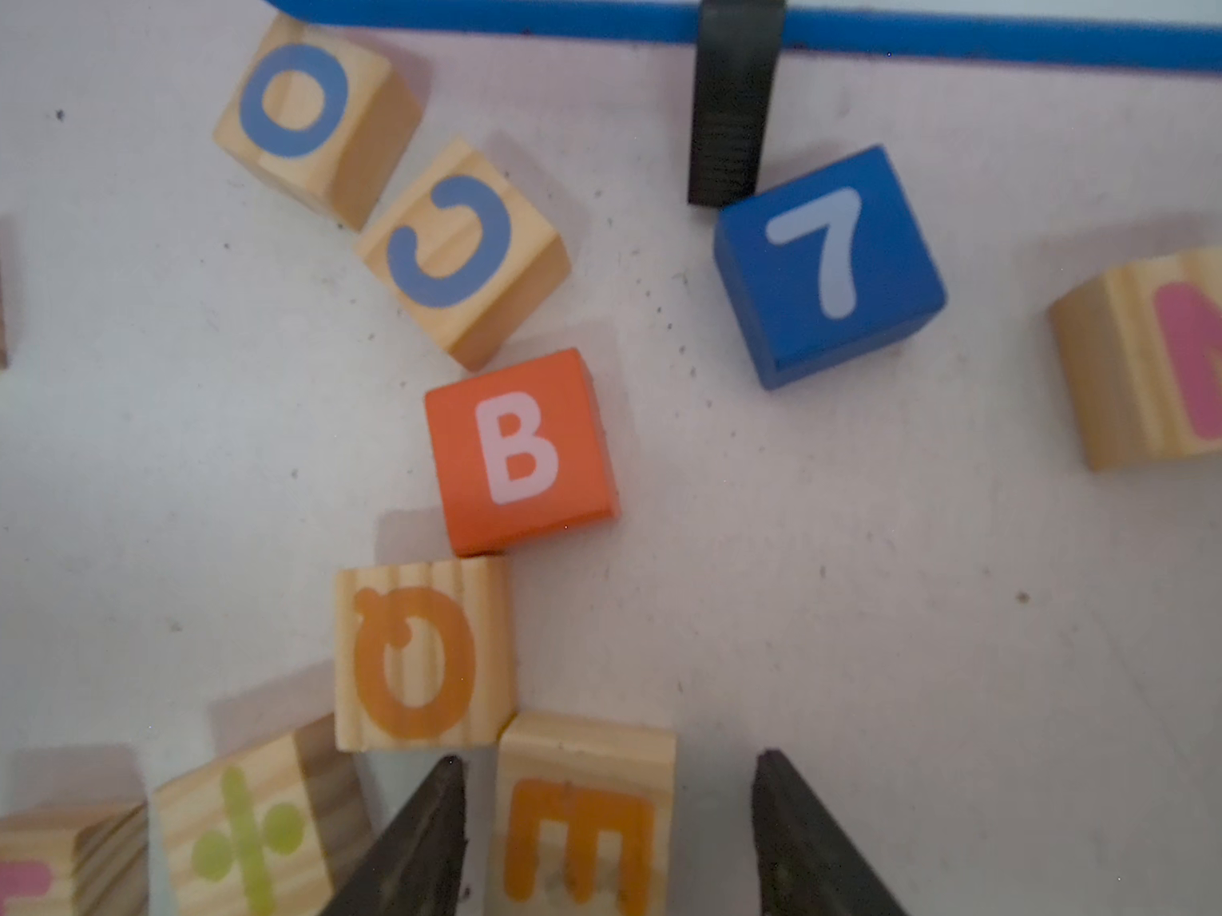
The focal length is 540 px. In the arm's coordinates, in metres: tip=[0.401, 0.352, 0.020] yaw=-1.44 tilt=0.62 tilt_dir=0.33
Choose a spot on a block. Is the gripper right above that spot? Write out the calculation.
Block: at (1202, 344)
Going straight down, the gripper lands at: (624, 785)
Gap right in the image ≈ 0.094 m
Gap up in the image ≈ 0.070 m
Image right, in the arm's axes = (cos(yaw), sin(yaw)) = (cos(-1.44), sin(-1.44)) = (0.130, -0.991)
Image up, in the arm's axes = (-sin(yaw), cos(yaw)) = (0.991, 0.130)
Move = gap right × image right + gap up × image up = 0.094 × (0.130, -0.991) + 0.070 × (0.991, 0.130) = (0.082, -0.084) m
Goal = tip + move = (0.401, 0.352) + (0.082, -0.084) = (0.483, 0.268) m
Length of the move = √(0.082² + (-0.084)²) = 0.117 m
Lined up (within 0.02 m)? 0.117 ≥ 0.02, so no
